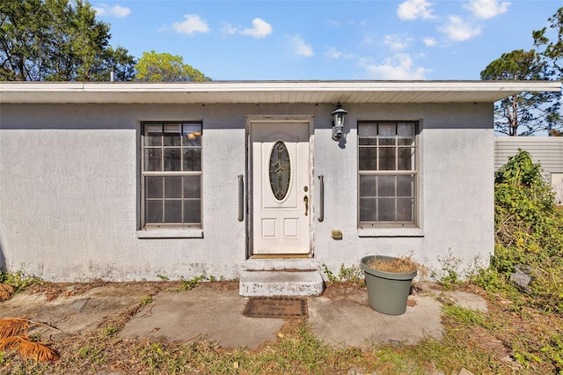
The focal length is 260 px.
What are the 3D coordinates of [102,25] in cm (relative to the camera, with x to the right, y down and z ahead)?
(-1107, -998, 1585)

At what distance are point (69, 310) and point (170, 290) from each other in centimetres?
116

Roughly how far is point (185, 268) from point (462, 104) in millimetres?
4969

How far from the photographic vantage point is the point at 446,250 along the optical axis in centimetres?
396

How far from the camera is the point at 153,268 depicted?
3.94 m

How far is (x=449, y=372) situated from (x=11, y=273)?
19.1 feet

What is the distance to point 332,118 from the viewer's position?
13.0 ft

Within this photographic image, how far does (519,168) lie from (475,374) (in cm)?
406

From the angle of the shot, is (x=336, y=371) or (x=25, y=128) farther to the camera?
(x=25, y=128)

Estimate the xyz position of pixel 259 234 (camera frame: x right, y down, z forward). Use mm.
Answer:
(-349, 763, 4156)

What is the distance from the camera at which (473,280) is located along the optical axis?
153 inches

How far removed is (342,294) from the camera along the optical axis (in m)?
3.57

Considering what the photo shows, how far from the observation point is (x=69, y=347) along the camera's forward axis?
8.21 feet

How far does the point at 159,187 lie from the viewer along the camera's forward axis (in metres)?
4.12

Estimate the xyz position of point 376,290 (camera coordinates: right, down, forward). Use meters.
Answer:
(1.16, 1.27, 3.14)

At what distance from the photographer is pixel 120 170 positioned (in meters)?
3.95

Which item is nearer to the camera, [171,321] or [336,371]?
[336,371]

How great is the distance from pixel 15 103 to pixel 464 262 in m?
7.30

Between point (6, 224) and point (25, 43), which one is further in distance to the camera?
point (25, 43)

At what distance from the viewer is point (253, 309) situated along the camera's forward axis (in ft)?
10.4

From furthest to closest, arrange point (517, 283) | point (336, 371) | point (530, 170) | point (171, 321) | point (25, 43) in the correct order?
point (25, 43) > point (530, 170) > point (517, 283) > point (171, 321) > point (336, 371)

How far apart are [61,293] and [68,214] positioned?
1.14 metres

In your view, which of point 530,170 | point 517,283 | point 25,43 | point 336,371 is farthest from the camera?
point 25,43
